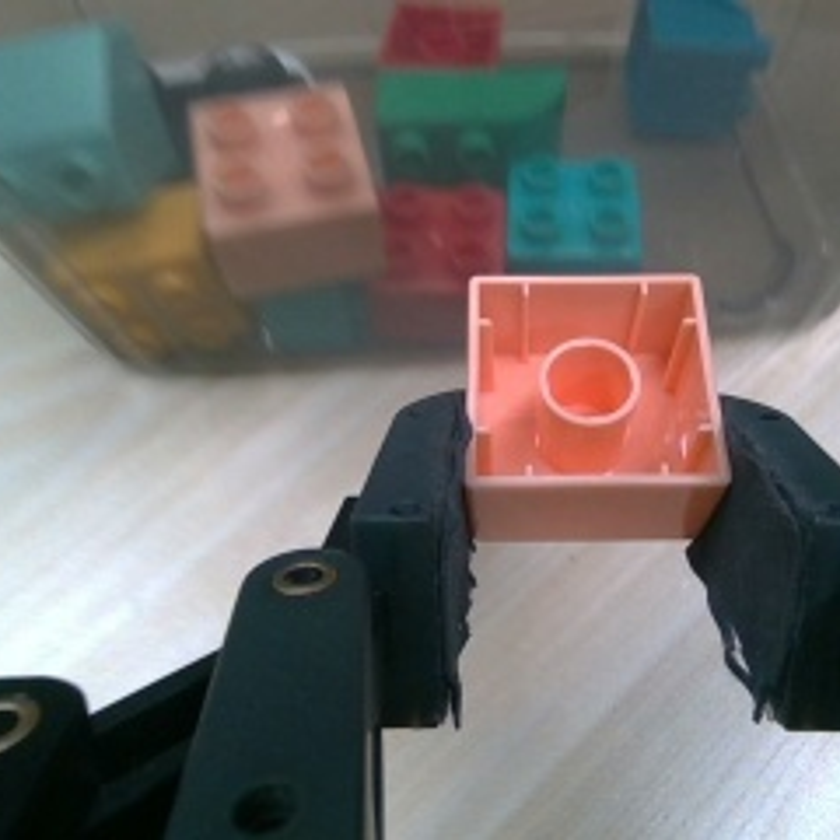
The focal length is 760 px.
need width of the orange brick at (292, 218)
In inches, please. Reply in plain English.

The real-world width of the orange brick at (292, 218) is close to 1.2 in.

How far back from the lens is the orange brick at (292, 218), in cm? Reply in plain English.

From where the picture was taken, the orange brick at (292, 218) is about 13.7 cm away.

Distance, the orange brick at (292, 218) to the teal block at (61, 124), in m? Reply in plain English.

The Euclidean distance from the orange brick at (292, 218) to the teal block at (61, 124) measures 0.037 m.

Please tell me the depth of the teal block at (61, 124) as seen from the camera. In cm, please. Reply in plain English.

The estimated depth of the teal block at (61, 124) from the camera is 11.5 cm.

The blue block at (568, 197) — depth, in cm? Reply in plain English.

The blue block at (568, 197) appears at a camera distance of 14.0 cm.

